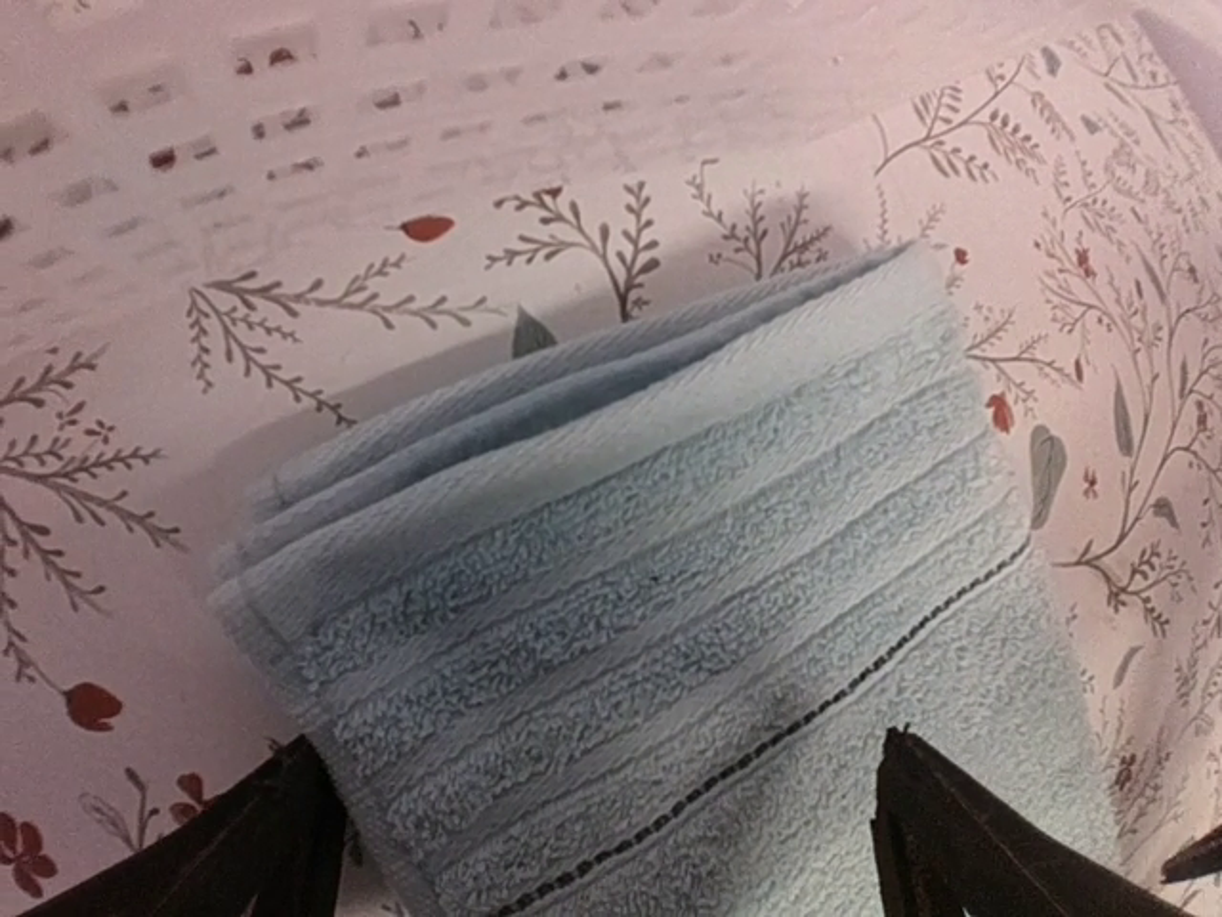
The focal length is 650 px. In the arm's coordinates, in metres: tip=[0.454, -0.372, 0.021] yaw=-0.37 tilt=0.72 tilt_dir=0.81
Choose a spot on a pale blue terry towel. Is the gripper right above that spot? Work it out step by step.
Pale blue terry towel: at (600, 616)
Where the gripper would land: (607, 778)
Error right in the picture ≈ -0.001 m
Error up in the picture ≈ 0.027 m
Picture right, in the arm's axes = (cos(yaw), sin(yaw)) = (cos(-0.37), sin(-0.37)) = (0.932, -0.362)
Picture up, in the arm's axes = (-sin(yaw), cos(yaw)) = (0.362, 0.932)
Move = error right × picture right + error up × picture up = -0.001 × (0.932, -0.362) + 0.027 × (0.362, 0.932) = (0.009, 0.026) m
New position = tip + move = (0.454, -0.372) + (0.009, 0.026) = (0.463, -0.346) m
Distance to move = √(0.009² + 0.026²) = 0.028 m
Lined up (within 0.02 m)? 0.028 ≥ 0.02, so no
